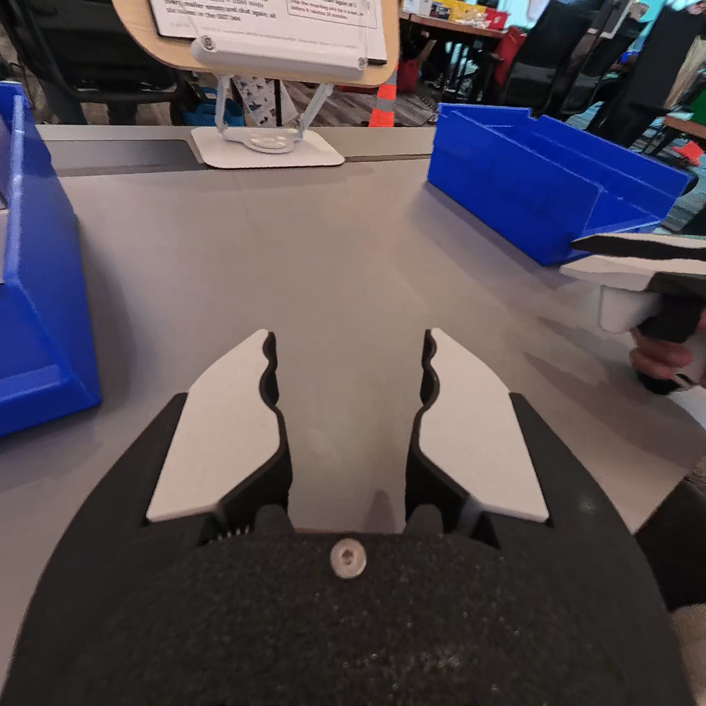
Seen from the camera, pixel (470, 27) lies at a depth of 215.8 cm.
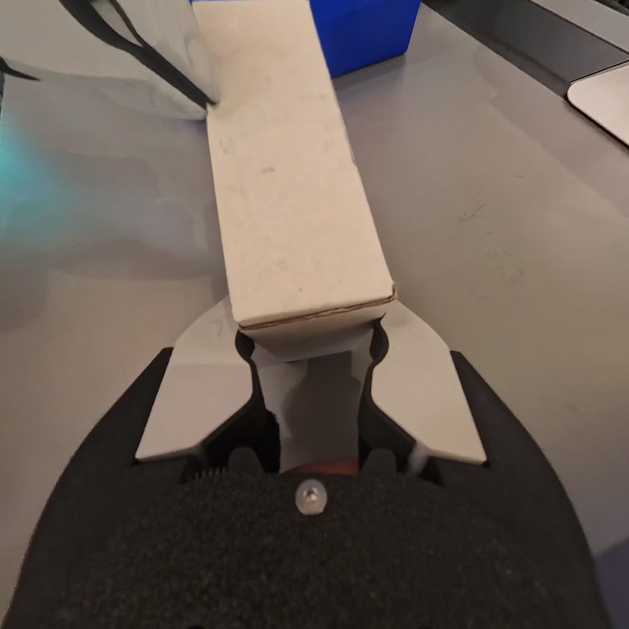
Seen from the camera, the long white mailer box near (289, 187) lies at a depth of 9.2 cm.
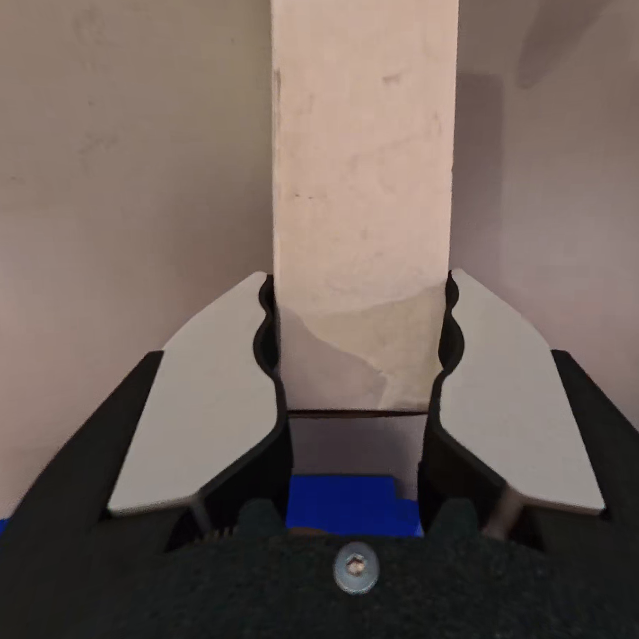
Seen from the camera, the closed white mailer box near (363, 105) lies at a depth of 10.5 cm.
